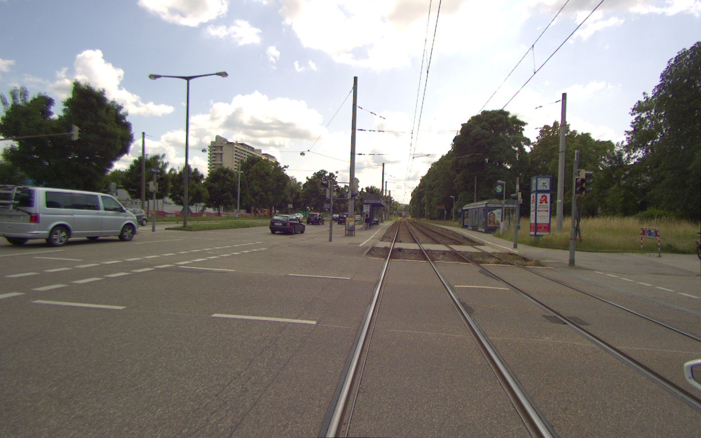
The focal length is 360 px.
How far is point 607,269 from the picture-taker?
446 inches

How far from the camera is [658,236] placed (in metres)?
16.5

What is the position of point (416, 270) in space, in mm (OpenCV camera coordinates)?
(1706, 1267, 9759)

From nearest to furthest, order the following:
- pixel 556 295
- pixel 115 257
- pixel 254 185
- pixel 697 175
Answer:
1. pixel 556 295
2. pixel 115 257
3. pixel 697 175
4. pixel 254 185

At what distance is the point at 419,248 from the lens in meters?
16.8

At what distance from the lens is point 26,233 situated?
1144 cm

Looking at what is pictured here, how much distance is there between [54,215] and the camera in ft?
40.3

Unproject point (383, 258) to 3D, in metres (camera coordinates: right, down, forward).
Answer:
(1.01, 1.20, 12.10)

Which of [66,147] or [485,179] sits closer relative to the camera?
[66,147]

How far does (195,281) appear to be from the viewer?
7057 millimetres

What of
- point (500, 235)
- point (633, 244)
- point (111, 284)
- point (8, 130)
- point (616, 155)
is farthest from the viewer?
point (616, 155)

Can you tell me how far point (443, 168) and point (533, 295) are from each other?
68.3 meters

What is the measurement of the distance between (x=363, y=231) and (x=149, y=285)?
65.8ft

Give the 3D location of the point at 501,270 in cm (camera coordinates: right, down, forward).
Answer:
(423, 134, 1022)

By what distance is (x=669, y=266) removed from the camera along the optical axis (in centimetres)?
1208

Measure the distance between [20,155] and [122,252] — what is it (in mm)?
27716

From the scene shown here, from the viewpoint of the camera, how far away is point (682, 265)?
1219 centimetres

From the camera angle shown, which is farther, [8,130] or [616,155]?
[616,155]

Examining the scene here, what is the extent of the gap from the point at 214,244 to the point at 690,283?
1476 cm

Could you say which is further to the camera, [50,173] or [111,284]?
[50,173]

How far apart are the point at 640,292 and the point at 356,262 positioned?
6.78 meters

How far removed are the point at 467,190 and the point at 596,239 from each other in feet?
150

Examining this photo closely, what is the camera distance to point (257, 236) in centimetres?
2022
